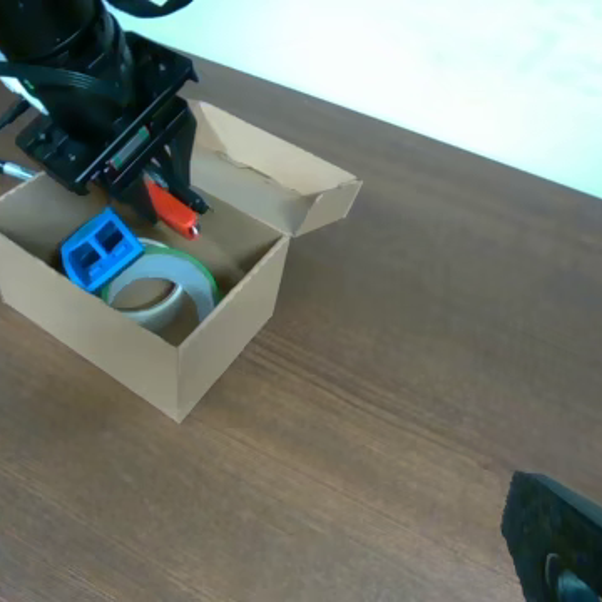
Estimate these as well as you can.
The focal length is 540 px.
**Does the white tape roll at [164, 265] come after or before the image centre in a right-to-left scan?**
After

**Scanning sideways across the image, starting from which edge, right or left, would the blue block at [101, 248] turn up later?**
Right

